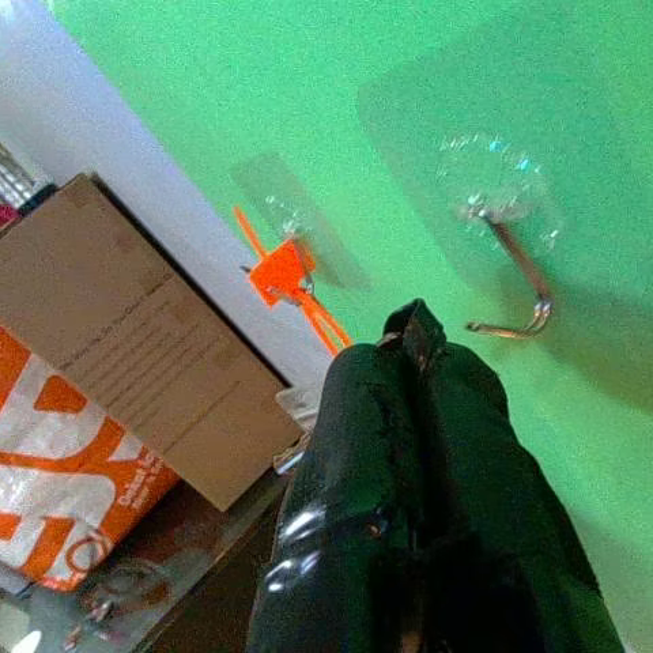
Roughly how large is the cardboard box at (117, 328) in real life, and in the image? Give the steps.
Physical size ≈ 38.2 cm
Endpoints: (12, 223), (262, 474)
Size in pixels = √((262 − 12)² + (474 − 223)²) = 354 px
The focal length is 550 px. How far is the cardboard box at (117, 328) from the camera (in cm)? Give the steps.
Depth = focal length × physical size / size in pixels = 550 × 38.2 / 354 = 59.4 cm
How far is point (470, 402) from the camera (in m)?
0.077
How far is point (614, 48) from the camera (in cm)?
6.4
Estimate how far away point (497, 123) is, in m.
0.085
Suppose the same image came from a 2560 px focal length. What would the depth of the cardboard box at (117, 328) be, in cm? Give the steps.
Depth = focal length × physical size / size in pixels = 2560 × 38.2 / 354 = 276.2 cm
